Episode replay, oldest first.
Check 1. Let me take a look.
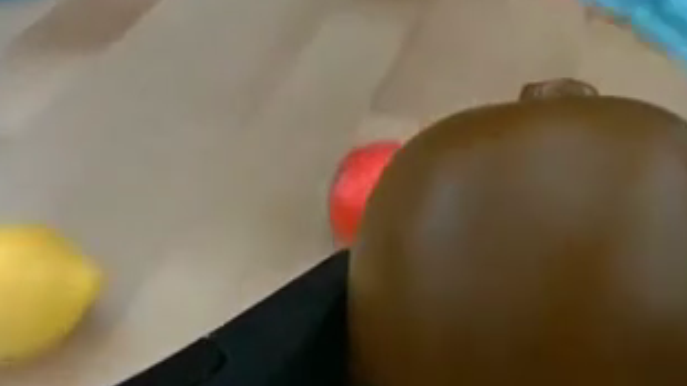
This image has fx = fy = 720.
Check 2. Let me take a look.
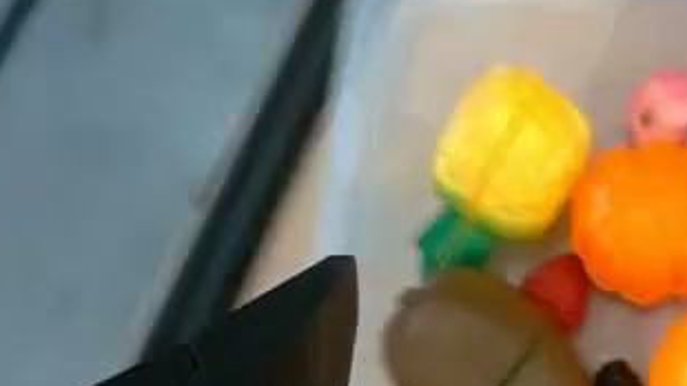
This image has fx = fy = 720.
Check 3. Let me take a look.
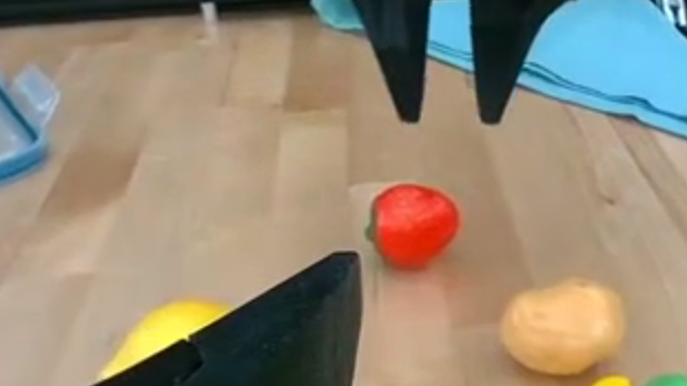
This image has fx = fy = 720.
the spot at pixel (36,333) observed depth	15.3 in
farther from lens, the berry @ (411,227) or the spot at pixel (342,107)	the spot at pixel (342,107)
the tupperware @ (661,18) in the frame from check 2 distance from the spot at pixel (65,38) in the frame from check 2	48.9 in
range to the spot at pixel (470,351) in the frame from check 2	7.7 in
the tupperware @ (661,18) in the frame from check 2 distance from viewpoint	10.1 in
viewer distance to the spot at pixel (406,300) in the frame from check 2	8.3 in
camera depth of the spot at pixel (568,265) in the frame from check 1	2.8 in
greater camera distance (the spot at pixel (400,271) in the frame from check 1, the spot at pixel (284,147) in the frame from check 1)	the spot at pixel (284,147) in the frame from check 1
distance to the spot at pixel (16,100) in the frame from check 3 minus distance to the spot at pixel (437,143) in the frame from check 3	3.4 in
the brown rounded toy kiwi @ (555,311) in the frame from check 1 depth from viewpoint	2.8 in
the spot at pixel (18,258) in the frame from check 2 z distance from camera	48.1 in
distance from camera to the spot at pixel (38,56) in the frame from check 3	26.0 in
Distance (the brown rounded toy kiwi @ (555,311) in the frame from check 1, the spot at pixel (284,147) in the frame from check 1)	10.3 in
